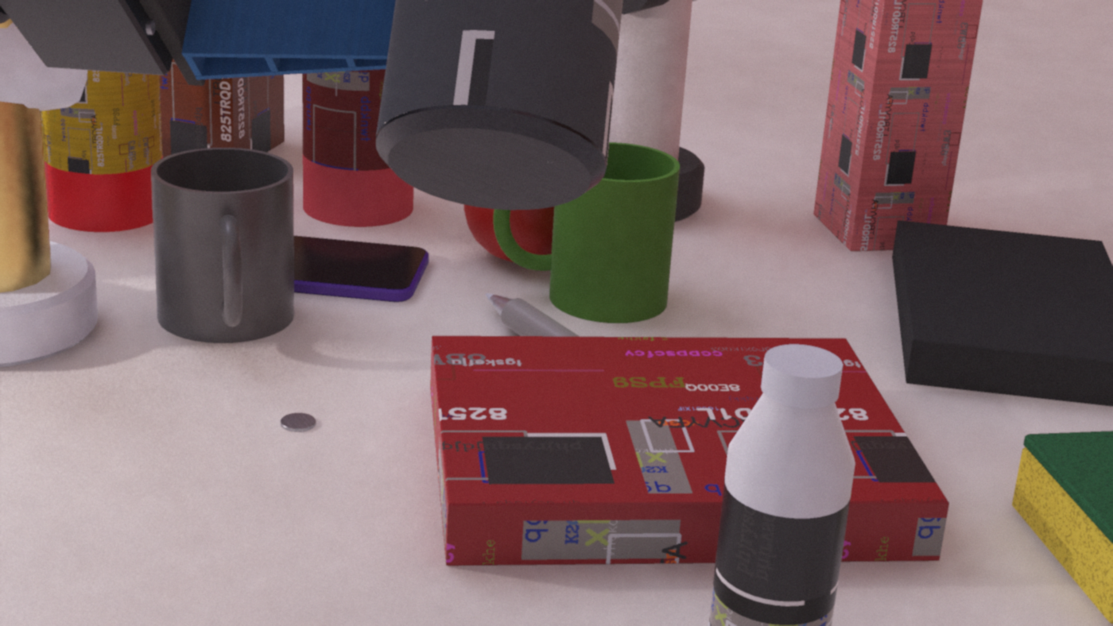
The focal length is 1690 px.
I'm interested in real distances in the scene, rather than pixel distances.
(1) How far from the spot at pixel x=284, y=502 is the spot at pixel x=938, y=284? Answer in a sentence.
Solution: The estimated distance from the spot at pixel x=284, y=502 to the spot at pixel x=938, y=284 is 43.9 cm.
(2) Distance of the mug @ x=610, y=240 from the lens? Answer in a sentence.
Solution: The estimated depth of the mug @ x=610, y=240 from the camera is 99.0 cm.
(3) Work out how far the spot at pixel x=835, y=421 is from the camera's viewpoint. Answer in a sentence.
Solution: The range from the camera to the spot at pixel x=835, y=421 is 65.4 cm.
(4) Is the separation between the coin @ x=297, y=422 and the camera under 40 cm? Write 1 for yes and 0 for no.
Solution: 0
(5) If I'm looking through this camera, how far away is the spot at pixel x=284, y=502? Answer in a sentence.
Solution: The camera depth at the spot at pixel x=284, y=502 is 79.9 cm.
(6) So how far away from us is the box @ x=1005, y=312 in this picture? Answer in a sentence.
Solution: The camera is separated from the box @ x=1005, y=312 by 98.9 cm.
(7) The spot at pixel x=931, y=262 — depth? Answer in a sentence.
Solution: The camera is separated from the spot at pixel x=931, y=262 by 105.7 cm.
